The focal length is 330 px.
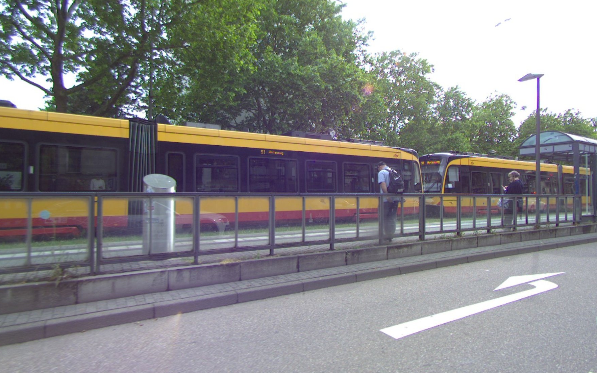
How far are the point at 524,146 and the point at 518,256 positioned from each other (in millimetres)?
7625

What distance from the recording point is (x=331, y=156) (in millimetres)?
13116

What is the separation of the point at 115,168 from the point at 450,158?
51.1 ft

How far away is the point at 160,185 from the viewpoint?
4354 mm

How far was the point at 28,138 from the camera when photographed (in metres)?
8.11

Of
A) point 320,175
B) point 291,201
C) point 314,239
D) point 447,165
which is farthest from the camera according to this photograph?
point 447,165

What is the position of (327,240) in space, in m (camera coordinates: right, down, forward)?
(0.51, 0.90, 5.87)

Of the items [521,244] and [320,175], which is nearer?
[521,244]

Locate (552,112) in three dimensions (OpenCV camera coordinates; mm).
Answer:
(49262, -13867, 65821)

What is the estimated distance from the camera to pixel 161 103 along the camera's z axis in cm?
2805

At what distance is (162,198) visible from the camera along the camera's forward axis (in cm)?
462

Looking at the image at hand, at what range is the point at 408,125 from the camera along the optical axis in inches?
1874

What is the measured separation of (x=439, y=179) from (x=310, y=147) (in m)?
8.73

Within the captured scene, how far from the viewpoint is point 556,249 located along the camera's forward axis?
804 centimetres

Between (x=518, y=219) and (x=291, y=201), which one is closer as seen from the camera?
(x=518, y=219)

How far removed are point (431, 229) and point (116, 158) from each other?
10.1 m

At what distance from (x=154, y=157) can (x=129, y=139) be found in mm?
840

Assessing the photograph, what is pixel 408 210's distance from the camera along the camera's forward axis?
63.0 ft

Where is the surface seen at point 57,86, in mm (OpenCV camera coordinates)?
(-12039, -4817, 16323)

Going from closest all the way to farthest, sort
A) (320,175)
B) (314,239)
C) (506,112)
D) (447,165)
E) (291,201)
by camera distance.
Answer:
(314,239), (291,201), (320,175), (447,165), (506,112)

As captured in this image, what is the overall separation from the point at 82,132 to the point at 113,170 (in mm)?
2648

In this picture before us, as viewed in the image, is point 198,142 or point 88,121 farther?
point 198,142

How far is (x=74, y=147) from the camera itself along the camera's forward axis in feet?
30.6
